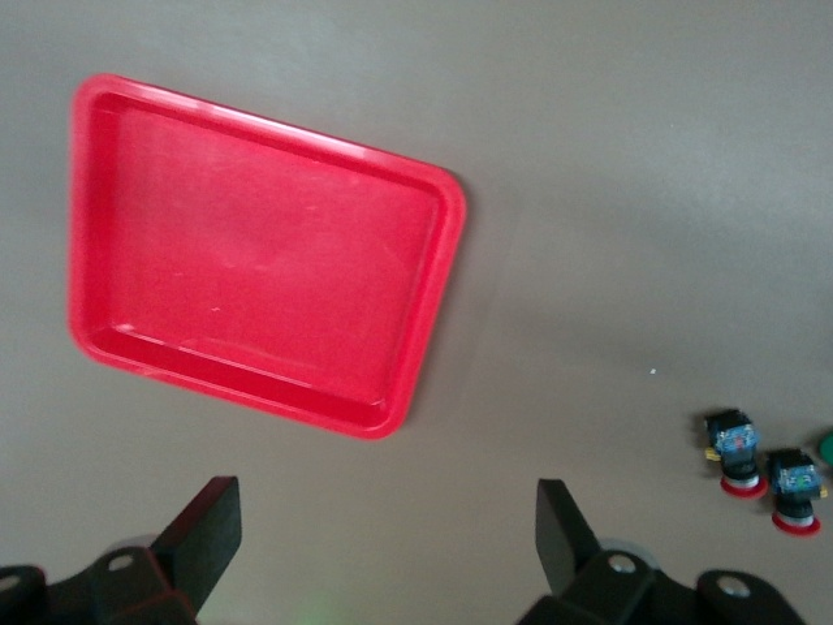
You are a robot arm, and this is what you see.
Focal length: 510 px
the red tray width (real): 33.0 cm.
